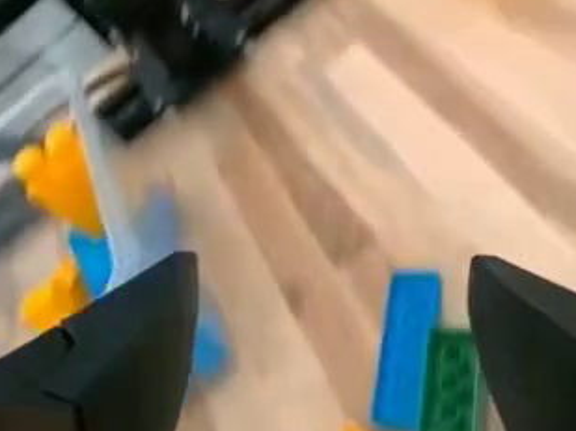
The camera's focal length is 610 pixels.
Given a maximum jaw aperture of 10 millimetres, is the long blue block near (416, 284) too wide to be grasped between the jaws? yes
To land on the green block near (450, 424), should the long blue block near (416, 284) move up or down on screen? down
